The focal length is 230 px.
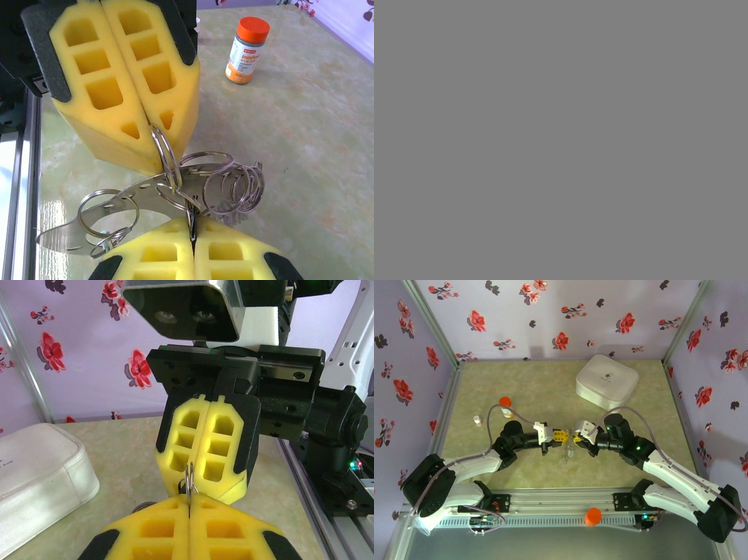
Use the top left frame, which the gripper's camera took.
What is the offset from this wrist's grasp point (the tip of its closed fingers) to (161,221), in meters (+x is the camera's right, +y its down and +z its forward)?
(-0.035, 0.063, 0.186)

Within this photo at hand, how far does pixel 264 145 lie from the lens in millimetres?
365

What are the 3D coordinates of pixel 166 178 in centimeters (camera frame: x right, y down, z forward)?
(-0.9, 1.5, 8.7)

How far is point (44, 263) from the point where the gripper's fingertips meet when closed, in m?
0.235

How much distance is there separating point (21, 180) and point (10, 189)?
0.014 metres

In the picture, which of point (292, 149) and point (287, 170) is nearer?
point (287, 170)

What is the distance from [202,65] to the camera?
471 mm

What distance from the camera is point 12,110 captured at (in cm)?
34.5

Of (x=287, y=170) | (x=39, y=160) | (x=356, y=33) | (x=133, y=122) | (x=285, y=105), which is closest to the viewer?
(x=133, y=122)

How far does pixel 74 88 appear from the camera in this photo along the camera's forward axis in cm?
7.2

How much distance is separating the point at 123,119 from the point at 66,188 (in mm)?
267

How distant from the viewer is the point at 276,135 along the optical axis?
0.380 m

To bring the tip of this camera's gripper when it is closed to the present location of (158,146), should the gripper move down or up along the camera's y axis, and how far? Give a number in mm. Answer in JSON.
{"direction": "up", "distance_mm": 34}

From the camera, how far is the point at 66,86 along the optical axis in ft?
0.236

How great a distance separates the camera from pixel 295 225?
29.3 cm

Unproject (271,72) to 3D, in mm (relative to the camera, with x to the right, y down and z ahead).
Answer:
(175, -144, 481)

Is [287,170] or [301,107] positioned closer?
[287,170]

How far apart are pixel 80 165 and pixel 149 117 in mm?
277

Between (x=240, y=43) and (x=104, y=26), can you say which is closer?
(x=104, y=26)

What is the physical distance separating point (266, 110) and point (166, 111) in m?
0.371

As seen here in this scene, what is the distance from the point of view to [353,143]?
387mm

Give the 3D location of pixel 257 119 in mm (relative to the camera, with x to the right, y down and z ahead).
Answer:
(119, -36, 396)

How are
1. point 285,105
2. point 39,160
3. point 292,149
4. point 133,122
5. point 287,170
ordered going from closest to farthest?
point 133,122, point 39,160, point 287,170, point 292,149, point 285,105

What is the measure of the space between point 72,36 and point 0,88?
37.0 cm

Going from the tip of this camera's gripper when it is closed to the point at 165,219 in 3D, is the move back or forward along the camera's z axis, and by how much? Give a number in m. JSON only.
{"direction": "forward", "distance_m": 0.188}

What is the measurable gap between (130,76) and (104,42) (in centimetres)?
1.5

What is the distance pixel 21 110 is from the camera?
347mm
